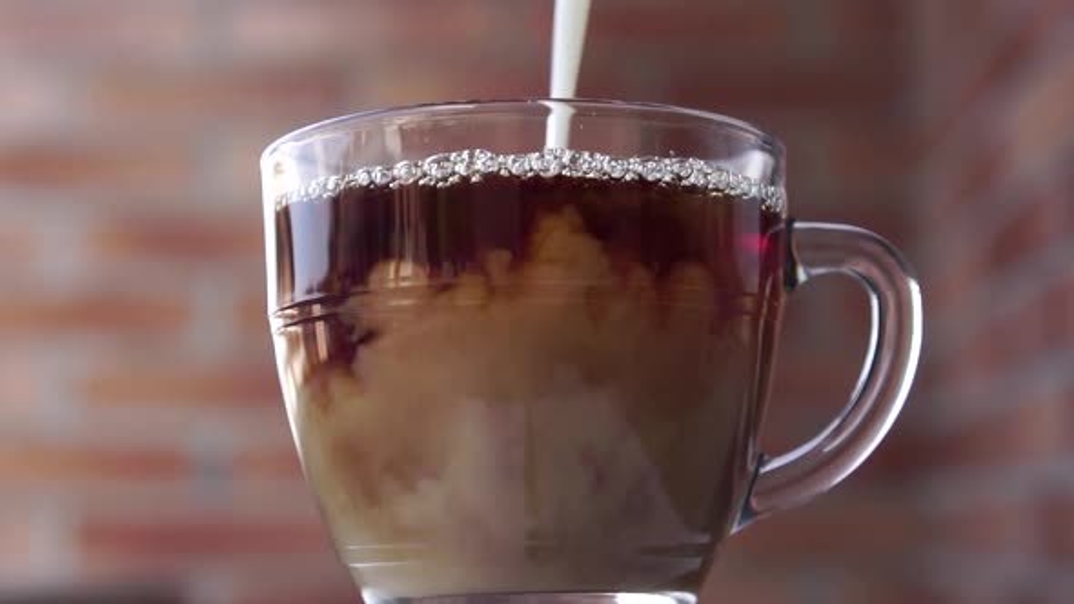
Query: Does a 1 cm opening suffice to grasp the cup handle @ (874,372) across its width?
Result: nope
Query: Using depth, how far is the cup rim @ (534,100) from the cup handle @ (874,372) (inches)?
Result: about 3.0 in
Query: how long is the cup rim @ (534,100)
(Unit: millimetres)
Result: about 85 mm
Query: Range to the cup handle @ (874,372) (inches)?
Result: about 15.9 in
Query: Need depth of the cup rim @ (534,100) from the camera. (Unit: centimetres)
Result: about 37.7 cm
